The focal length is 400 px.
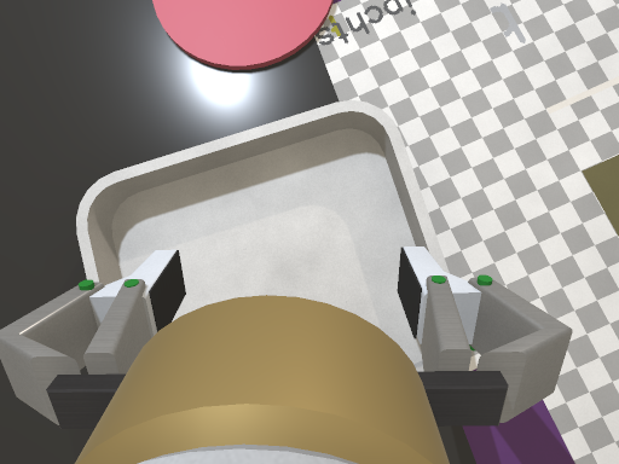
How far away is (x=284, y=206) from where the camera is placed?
0.196 m

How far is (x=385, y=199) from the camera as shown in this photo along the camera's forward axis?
194mm

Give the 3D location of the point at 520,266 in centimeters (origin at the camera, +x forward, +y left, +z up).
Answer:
(19.1, -10.0, -1.6)

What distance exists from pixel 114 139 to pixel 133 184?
0.037m

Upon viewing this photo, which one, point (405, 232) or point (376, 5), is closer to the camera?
point (405, 232)

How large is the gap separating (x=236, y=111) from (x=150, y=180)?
56 millimetres

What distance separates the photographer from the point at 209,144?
18.1 cm

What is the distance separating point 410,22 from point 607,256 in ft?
0.494

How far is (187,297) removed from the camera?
0.634 ft

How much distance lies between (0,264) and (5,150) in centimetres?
6.0

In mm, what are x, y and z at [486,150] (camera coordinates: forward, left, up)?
(199, -87, 40)

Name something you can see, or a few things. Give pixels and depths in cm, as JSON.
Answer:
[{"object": "tray", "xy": [273, 216], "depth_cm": 19.6}]

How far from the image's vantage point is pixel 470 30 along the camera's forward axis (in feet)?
0.679

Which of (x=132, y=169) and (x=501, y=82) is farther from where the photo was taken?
(x=501, y=82)

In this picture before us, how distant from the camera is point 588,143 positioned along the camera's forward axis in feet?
0.644

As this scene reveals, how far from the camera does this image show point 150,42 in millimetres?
215

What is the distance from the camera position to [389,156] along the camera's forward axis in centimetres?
18.7

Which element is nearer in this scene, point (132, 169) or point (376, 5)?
point (132, 169)
